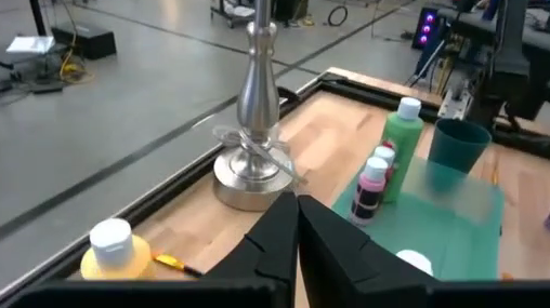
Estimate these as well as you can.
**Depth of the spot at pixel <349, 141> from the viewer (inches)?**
Approx. 23.1 in.

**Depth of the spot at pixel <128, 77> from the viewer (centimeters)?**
Approx. 248.1 cm.

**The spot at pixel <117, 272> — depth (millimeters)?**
Approx. 241 mm.

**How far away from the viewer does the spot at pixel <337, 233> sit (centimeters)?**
Approx. 7.8 cm.

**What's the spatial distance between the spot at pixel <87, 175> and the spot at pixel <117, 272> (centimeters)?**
Approx. 167.5 cm.

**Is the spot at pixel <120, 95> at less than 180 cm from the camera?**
No.

